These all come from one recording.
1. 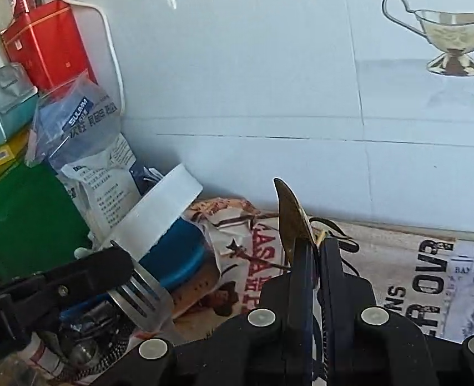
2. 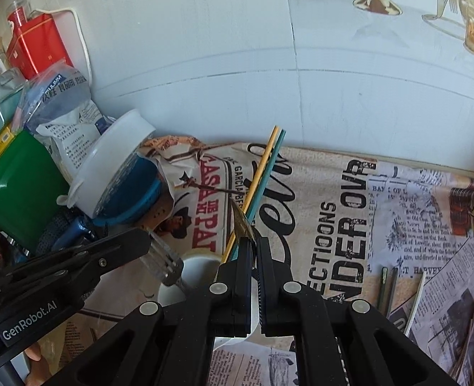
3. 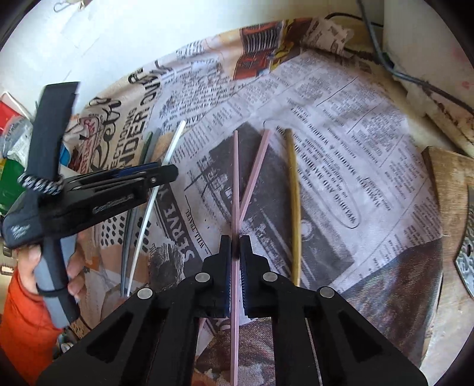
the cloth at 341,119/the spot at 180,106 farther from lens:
the spot at 180,106
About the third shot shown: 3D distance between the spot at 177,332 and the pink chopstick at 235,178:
13.1 cm
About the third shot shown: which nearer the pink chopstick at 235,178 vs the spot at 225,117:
the pink chopstick at 235,178
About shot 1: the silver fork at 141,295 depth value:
16.7 cm
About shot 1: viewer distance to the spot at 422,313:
33.8 cm
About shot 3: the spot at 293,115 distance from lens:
16.6 cm
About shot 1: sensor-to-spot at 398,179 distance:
35.6 cm
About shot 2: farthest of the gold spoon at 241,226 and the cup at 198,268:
the cup
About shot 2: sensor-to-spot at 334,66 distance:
20.5 cm
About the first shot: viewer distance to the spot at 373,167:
36.3 cm
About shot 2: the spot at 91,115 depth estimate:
29.7 cm
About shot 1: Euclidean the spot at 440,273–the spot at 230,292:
28.0 cm
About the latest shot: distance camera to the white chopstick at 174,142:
21.5 cm
